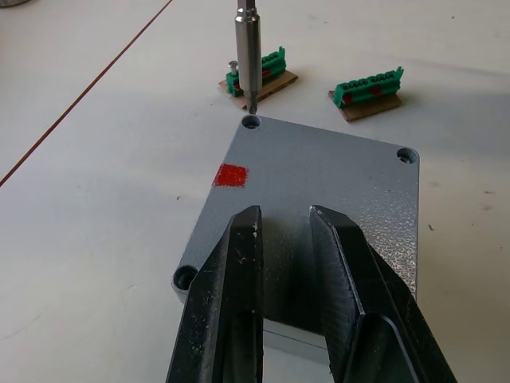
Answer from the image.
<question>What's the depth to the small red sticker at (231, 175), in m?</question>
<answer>0.113 m</answer>
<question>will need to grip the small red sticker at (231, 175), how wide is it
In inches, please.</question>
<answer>0.4 in</answer>
